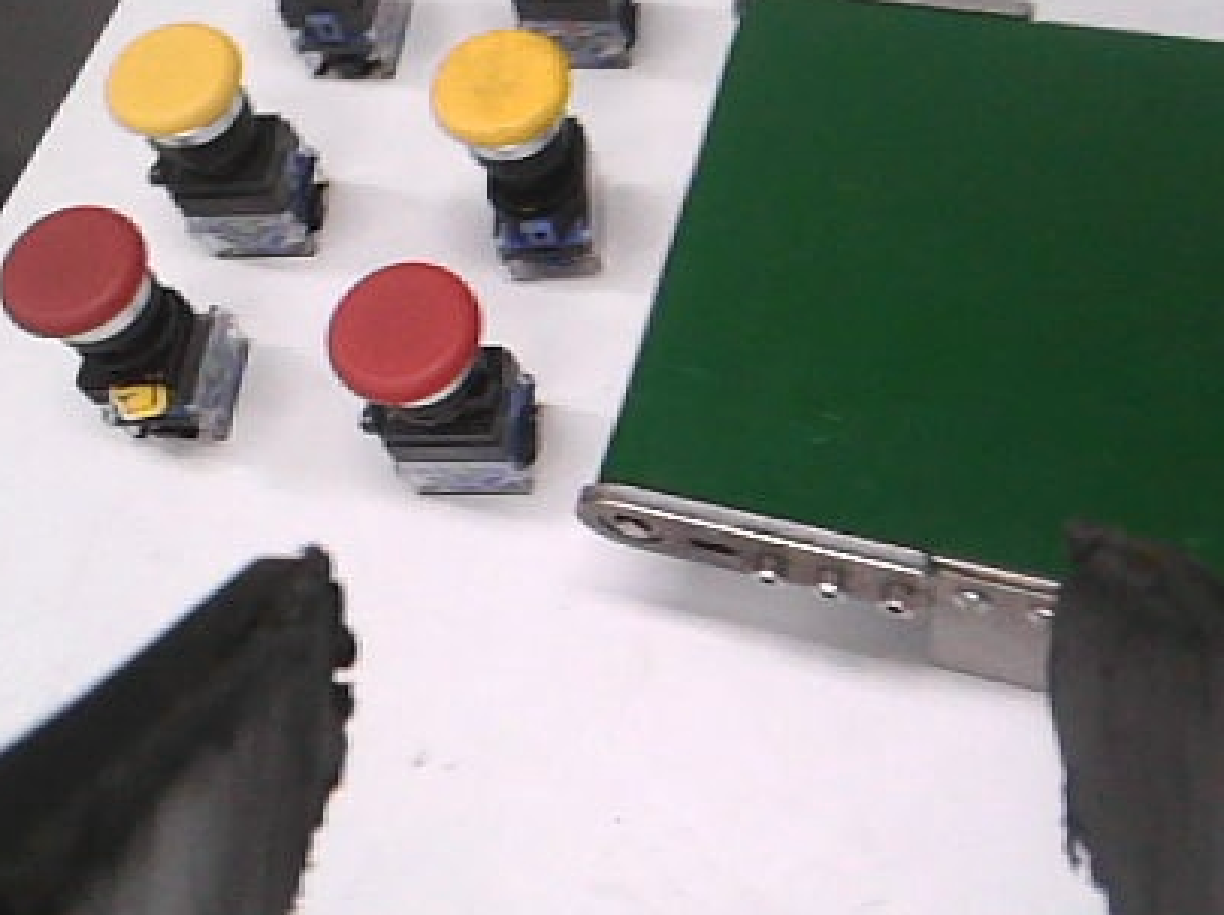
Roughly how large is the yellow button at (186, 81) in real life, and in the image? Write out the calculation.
Real size ≈ 3.7 cm
Opposite edges: (110, 81), (240, 81)
Size in the image = 240 - 110 = 130 px
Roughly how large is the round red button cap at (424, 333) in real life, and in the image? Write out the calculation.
Real size ≈ 3.6 cm
Opposite edges: (330, 333), (479, 333)
Size in the image = 479 - 330 = 149 px
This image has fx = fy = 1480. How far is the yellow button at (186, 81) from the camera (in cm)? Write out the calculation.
Distance = focal length · real size / size in the image = 1480 · 3.7 / 130 = 42.1 cm
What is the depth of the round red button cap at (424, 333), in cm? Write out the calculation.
Distance = focal length · real size / size in the image = 1480 · 3.6 / 149 = 35.8 cm
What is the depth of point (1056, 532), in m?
0.318
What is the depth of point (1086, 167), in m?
0.362
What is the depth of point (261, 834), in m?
0.099
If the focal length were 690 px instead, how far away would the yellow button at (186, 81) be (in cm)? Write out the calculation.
Distance = focal length · real size / size in the image = 690 · 3.7 / 130 = 19.6 cm
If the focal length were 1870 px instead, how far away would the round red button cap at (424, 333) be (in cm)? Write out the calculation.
Distance = focal length · real size / size in the image = 1870 · 3.6 / 149 = 45.2 cm
